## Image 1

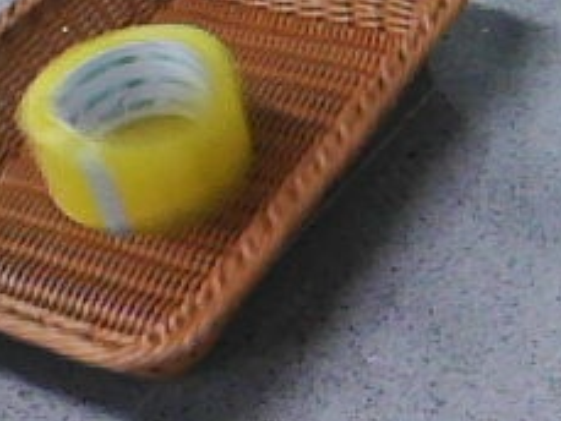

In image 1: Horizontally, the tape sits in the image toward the left.
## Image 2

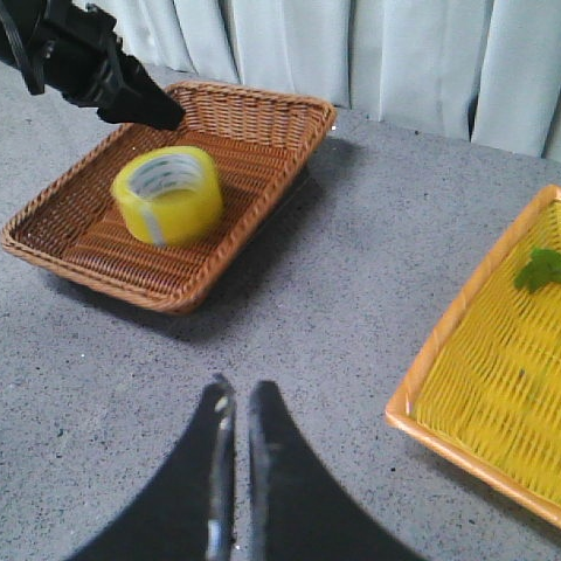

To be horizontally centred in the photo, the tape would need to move right.
